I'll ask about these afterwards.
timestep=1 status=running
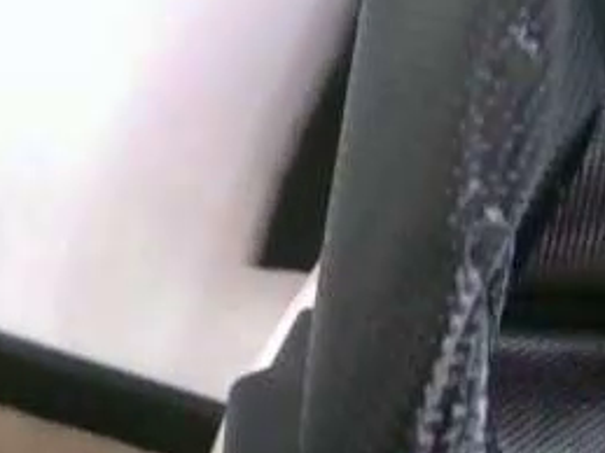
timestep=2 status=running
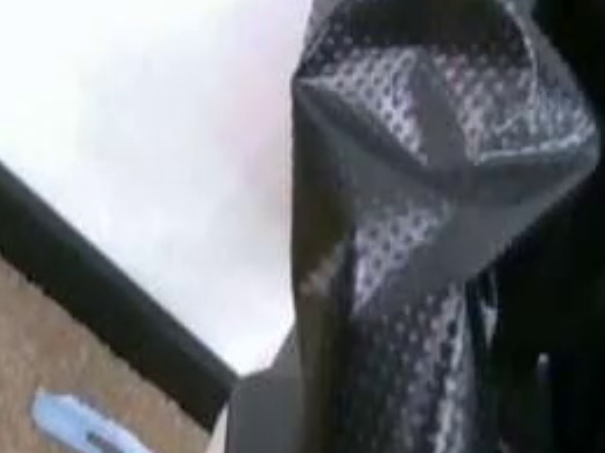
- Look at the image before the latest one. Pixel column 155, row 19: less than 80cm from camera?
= yes
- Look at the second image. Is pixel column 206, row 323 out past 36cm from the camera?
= yes
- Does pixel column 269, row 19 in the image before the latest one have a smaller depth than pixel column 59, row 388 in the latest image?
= yes
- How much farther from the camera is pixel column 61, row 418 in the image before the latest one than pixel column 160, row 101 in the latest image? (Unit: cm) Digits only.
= 11.9
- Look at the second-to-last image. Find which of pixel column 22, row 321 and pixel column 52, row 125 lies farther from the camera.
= pixel column 22, row 321
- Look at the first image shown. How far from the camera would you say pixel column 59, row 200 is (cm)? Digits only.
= 42.1
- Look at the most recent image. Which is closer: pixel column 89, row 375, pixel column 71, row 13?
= pixel column 71, row 13
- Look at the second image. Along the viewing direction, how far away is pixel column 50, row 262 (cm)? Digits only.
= 47.8
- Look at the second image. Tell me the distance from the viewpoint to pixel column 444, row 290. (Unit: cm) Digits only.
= 8.4
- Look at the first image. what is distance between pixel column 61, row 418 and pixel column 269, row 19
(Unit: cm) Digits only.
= 27.0
